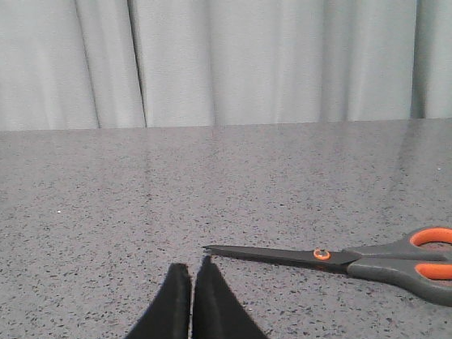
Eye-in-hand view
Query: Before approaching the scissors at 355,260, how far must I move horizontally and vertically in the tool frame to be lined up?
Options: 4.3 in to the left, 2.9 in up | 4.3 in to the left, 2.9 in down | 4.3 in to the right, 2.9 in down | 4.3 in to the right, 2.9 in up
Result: 4.3 in to the right, 2.9 in down
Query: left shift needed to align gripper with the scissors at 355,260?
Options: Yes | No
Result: No
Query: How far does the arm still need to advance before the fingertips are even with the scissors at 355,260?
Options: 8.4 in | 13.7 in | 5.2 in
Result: 5.2 in
